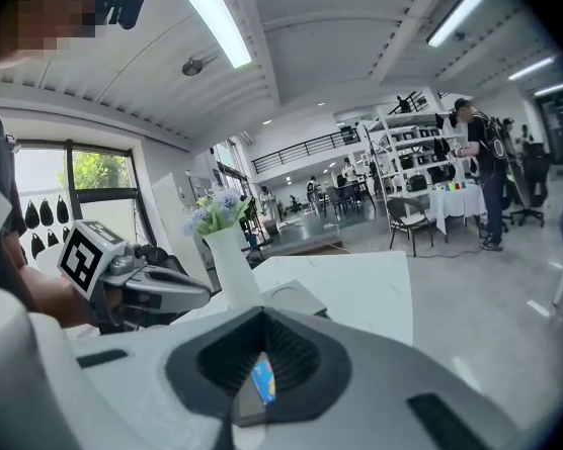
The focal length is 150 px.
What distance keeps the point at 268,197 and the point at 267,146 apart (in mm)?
1407

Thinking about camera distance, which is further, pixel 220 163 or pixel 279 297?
pixel 220 163

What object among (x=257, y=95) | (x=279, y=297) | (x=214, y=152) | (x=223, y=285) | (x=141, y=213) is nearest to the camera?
(x=223, y=285)

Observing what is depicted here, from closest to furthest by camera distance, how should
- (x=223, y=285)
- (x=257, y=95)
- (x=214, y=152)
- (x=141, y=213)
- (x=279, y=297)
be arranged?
1. (x=223, y=285)
2. (x=279, y=297)
3. (x=141, y=213)
4. (x=257, y=95)
5. (x=214, y=152)

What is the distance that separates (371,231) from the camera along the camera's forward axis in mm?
2765

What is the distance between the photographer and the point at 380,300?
336mm

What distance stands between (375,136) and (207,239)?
10.778 feet

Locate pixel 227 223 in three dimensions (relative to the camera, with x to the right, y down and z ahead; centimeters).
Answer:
(-12.2, -0.3, 33.0)

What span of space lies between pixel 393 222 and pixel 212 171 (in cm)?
400.8

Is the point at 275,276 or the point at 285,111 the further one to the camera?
the point at 285,111

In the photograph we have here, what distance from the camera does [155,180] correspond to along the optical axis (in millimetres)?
1693

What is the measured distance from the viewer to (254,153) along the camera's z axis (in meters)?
3.91

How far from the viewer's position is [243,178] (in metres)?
3.98

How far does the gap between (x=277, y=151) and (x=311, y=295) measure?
160.56 inches

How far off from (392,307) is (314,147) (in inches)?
163.73

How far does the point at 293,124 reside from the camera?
144.42 inches

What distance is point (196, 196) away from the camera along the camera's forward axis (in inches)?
76.15

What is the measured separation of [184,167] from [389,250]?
3.61 metres

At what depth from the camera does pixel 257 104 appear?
91.37 inches

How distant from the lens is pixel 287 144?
378.1 centimetres

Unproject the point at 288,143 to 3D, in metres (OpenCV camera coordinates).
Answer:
(0.192, -2.147, 3.773)

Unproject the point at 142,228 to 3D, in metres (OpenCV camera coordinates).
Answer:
(-1.911, 0.019, 1.636)

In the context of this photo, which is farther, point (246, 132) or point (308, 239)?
point (246, 132)
